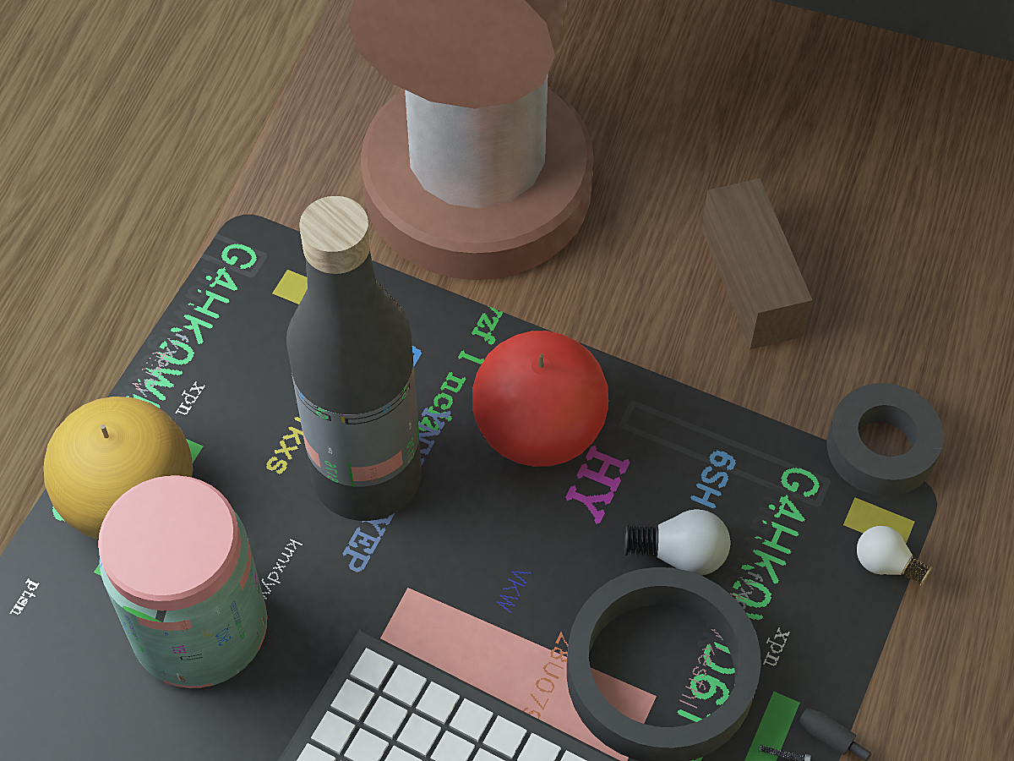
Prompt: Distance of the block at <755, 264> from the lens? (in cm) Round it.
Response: 104 cm

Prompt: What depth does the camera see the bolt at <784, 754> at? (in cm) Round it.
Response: 92 cm

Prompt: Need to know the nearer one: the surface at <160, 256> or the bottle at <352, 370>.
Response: the bottle at <352, 370>

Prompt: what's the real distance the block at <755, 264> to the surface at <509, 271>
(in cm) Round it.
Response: 14 cm

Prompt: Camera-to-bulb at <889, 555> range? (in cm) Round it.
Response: 96 cm

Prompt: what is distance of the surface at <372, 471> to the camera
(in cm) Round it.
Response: 95 cm

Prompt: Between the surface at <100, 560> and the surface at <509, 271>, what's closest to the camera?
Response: the surface at <100, 560>

